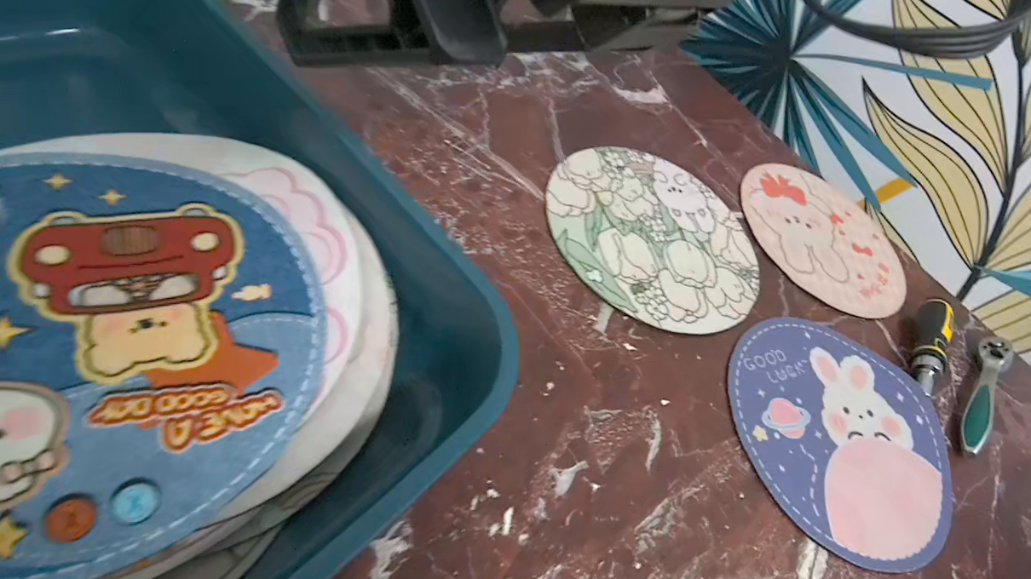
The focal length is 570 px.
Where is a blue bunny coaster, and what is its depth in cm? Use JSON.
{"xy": [49, 330], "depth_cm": 21.8}
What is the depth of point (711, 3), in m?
0.16
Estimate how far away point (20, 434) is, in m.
0.20
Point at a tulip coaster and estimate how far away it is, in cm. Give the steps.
Location: (652, 238)
Edges: (561, 162), (743, 318)
Span in pixels = √((743 − 561)² + (318 − 162)²) = 240 px
Actual span ≈ 17.9 cm
Distance from the camera = focal length × actual span ÷ span in pixels = 570 × 17.9 ÷ 240 = 42.5 cm
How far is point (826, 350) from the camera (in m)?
0.45
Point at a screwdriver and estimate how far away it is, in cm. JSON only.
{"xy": [935, 316], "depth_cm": 49.4}
